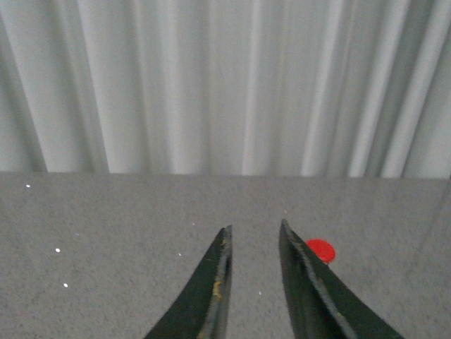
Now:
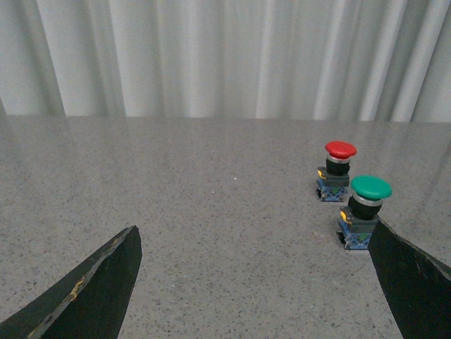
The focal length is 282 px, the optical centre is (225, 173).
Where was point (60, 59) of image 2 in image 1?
[42, 118]
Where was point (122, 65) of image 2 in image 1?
[105, 123]
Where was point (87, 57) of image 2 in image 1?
[70, 114]
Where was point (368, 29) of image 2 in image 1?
[355, 87]
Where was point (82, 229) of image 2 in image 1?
out of view
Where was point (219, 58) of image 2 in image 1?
[204, 116]
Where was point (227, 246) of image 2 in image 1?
out of view
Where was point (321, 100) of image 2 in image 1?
[309, 156]
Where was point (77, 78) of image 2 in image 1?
[60, 135]
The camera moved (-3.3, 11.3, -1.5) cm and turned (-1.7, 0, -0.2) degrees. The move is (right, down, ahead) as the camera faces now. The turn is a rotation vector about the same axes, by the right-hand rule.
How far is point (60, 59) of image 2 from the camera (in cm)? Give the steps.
In image 1: (42, 118)
Lens distortion: small
With the camera's turn undone = (42, 118) rotated by (1.7, 0, 0.2) degrees = (41, 109)
Parallax in y = 109 − 59 = 50 px
Pixels from centre = 109 − 173 = -64 px
Depth = (focal length × move down − pixels from centre × move ahead) ÷ parallax = (282 × 11.3 − (-64) × (-1.5)) ÷ 50 = (3186.6 − 96) ÷ 50 = 3090.6 ÷ 50 = 61.8 cm
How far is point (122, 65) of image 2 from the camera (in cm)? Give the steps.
In image 1: (105, 123)
Lens distortion: small
With the camera's turn undone = (105, 123) rotated by (1.7, 0, 0.2) degrees = (105, 114)
Parallax in y = 114 − 65 = 49 px
Pixels from centre = 114 − 173 = -59 px
Depth = (focal length × move down − pixels from centre × move ahead) ÷ parallax = (282 × 11.3 − (-59) × (-1.5)) ÷ 49 = (3186.6 − 88.5) ÷ 49 = 3098.1 ÷ 49 = 63.2 cm
